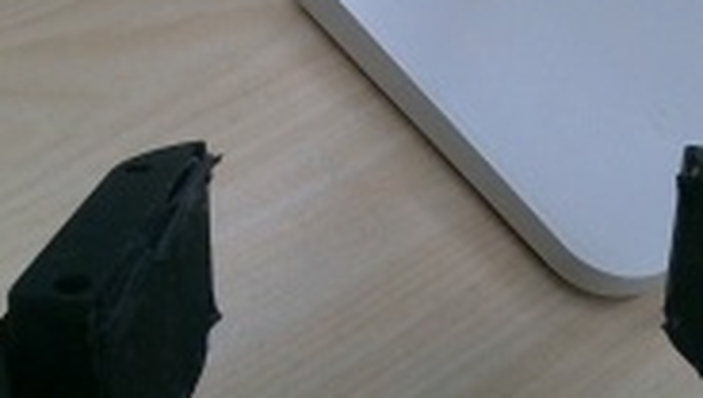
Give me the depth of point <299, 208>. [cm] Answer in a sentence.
It's 17.8cm away.

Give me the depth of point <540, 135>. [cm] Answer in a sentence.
It's 18.2cm away.

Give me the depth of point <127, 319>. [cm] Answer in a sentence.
It's 7.3cm away.

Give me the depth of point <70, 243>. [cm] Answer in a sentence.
It's 7.7cm away.

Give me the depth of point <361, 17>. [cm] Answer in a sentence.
It's 19.6cm away.

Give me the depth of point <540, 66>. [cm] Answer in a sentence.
It's 19.3cm away.

